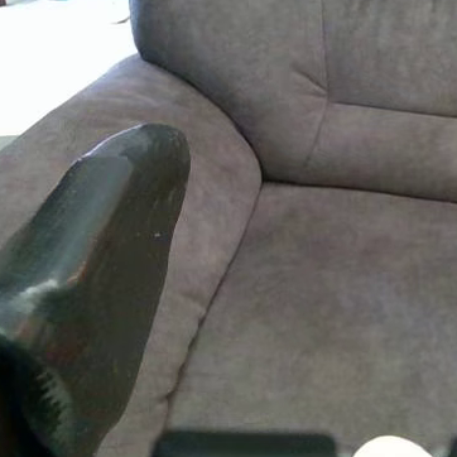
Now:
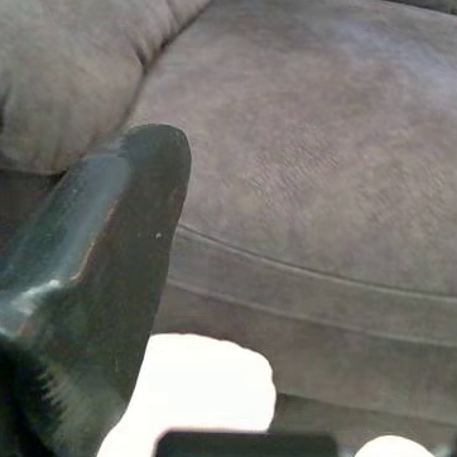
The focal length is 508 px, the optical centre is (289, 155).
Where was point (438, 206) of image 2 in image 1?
out of view
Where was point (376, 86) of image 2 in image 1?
[402, 407]
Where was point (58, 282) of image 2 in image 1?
on the gripper
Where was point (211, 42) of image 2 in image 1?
[237, 335]
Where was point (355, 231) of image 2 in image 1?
out of view
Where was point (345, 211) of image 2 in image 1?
out of view
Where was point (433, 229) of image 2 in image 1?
out of view
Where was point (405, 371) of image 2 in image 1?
out of view
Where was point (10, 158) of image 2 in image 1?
out of view
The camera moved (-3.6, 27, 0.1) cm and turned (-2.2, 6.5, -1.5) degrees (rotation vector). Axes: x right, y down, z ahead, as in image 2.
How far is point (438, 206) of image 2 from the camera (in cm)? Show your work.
Match in image 1: out of view, so can't triangulate
Depth ≈ 38.4 cm
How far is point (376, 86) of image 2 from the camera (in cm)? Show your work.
Match in image 1: (402, 407)
Lens distortion: small
With the camera's turn undone = (402, 407) rotated by (2.2, -6.5, 1.5) degrees = (335, 381)
Shift in y = 381 - 86 = 295 px
Pixels from centre = 381 - 155 = 226 px
Depth = (focal length × move down - pixels from centre × move ahead) / shift = (508 × 27 - 226 × 0.1) / 295 = (13716 - 22.6) / 295 = 13693.4 / 295 = 46.4 cm
